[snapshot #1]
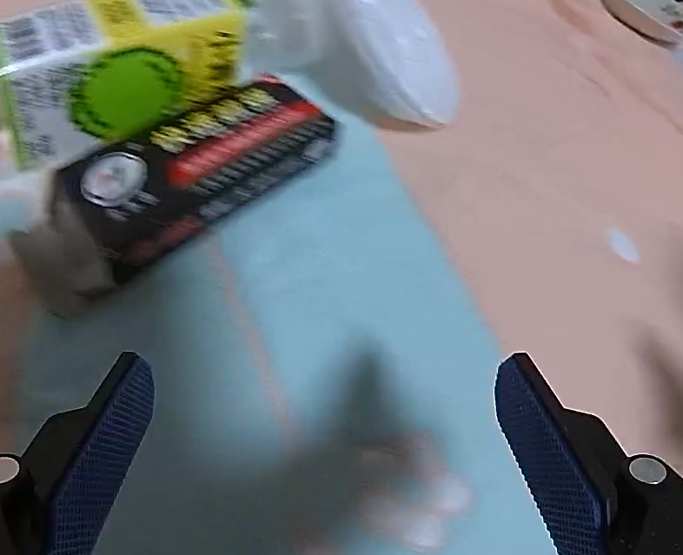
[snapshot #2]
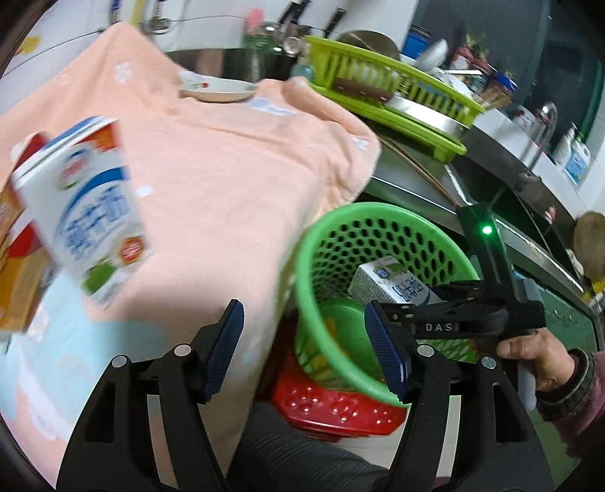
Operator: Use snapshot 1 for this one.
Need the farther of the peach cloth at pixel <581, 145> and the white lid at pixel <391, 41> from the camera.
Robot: peach cloth
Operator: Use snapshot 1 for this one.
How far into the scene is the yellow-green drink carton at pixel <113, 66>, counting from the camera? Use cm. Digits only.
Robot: 17.1
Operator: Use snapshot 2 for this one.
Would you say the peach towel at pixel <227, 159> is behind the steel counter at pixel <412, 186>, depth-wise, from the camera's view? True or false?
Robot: false
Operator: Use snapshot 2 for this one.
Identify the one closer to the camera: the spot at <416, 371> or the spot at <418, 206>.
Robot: spot at <416, 371>
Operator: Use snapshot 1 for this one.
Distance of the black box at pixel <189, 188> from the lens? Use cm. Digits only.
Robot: 17.8
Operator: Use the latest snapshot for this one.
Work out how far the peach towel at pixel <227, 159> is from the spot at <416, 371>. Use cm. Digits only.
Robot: 26.7
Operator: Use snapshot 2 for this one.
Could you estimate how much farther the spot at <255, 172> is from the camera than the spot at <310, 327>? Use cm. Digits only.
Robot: 5.8
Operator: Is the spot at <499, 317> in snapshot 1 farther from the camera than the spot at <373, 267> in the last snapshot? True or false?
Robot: false
